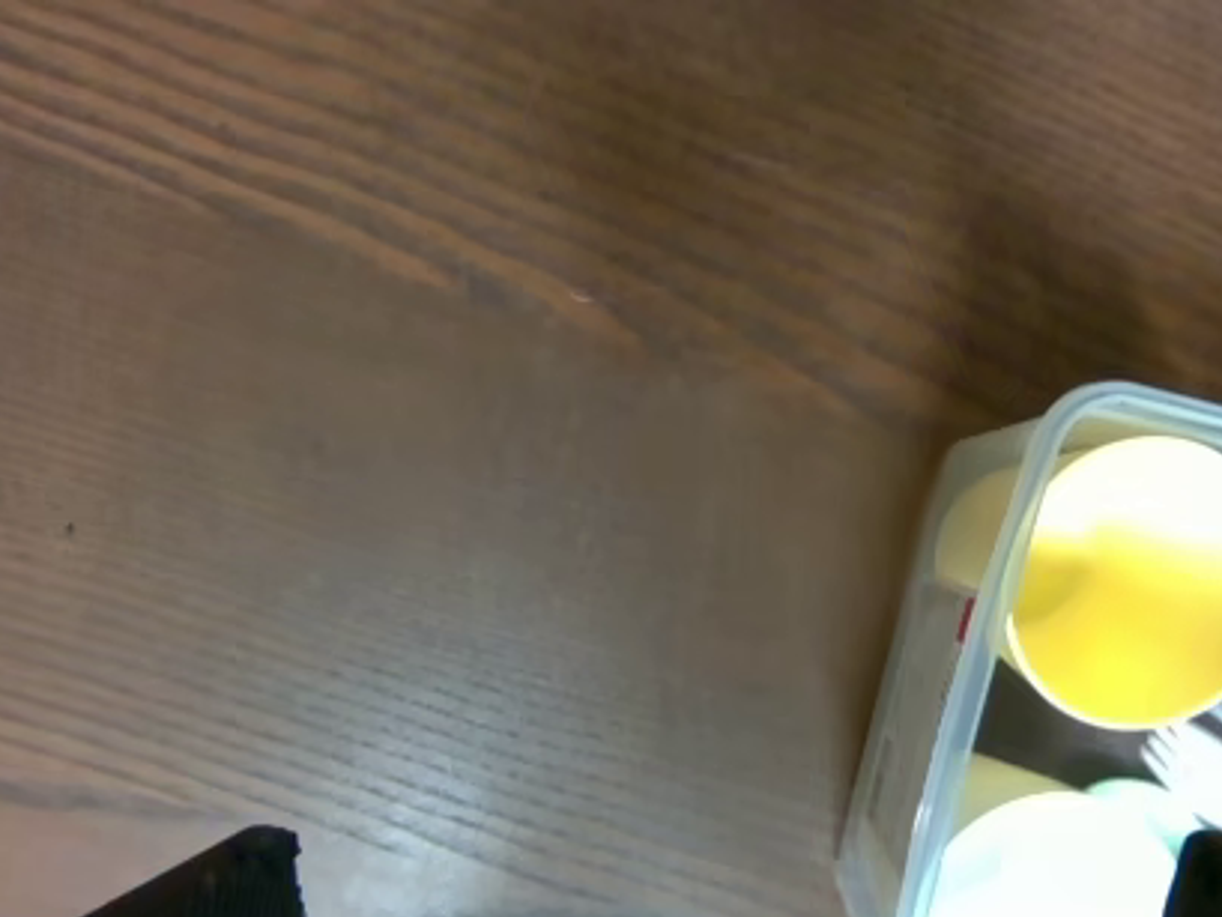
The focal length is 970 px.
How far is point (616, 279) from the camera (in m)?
0.313
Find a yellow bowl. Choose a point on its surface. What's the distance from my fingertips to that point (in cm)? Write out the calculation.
Where the fingertips would meet: at (713, 883), depth ≈ 9.5 cm
Yellow bowl: at (1142, 622), depth ≈ 28.6 cm
Ahead = object depth - fingertip depth = 28.6 - 9.5 = 19.1 cm
Right of the fingertips ≈ 12.5 cm
Down from the fingertips ≈ -0.9 cm
Straight-line distance = sqrt(ahead^2 + right^2 + down^2) = sqrt(19.1^2 + 12.5^2 + (-0.9)^2) = 22.8 cm
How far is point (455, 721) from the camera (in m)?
0.316
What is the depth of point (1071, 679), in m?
0.267
